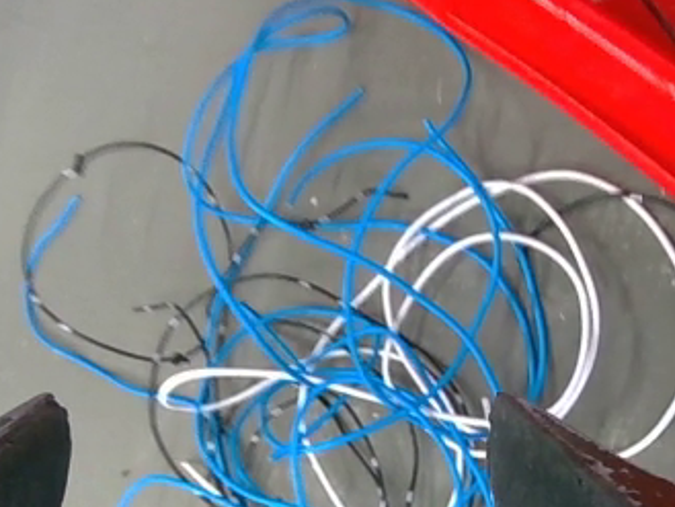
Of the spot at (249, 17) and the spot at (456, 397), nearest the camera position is the spot at (456, 397).
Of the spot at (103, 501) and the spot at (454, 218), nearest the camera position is the spot at (454, 218).
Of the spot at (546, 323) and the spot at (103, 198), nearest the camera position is the spot at (546, 323).
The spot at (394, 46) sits 25.7 cm from the camera.
